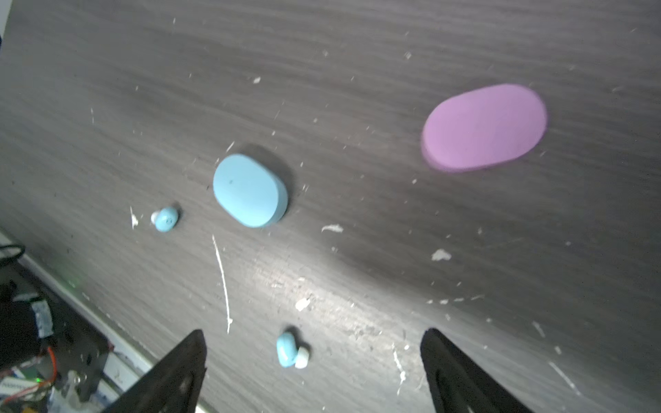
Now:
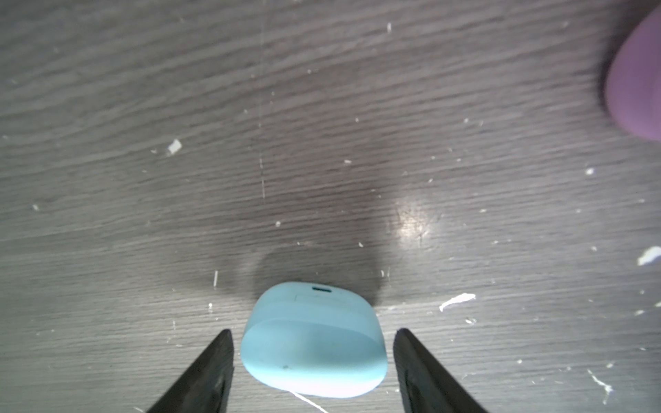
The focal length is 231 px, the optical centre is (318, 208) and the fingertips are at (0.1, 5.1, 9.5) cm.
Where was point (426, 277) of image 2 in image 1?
[323, 202]
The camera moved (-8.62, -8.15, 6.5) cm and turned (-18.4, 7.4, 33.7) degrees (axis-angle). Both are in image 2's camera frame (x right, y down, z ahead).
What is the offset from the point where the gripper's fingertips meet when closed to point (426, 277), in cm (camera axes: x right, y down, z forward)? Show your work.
Match in image 1: (323, 202)
Lens distortion: small
Without the rotation = (323, 202) rotated by (18.4, -7.4, -33.7) degrees = (267, 136)
Parallax in x = 267 - 426 = -159 px
Pixels from centre = 267 - 318 = -51 px
Depth = (focal length · move right - pixels from centre · move ahead) / parallax = (231 · (-8.62) - (-51) · 6.5) / (-159) = (-1991.22 - (-331.5)) / (-159) = -1659.72 / (-159) = 10.4 cm
Right of the camera ≈ 4.9 cm
Down from the camera ≈ 2.9 cm
From the fingertips = (right, down, depth) - fingertips = (4.9, 2.9, 10.4) - (0.1, 5.1, 9.5) = (4.8, -2.2, 0.9) cm
If I closed now, would that point be between the fingertips? no
